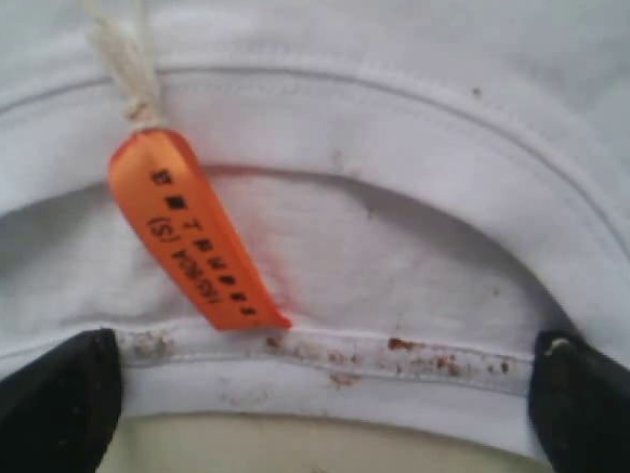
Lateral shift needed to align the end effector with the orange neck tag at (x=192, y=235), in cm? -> 2.3 cm to the left
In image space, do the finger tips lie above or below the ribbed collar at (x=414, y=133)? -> below
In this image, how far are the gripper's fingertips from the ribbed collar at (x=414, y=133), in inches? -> 2.3 in
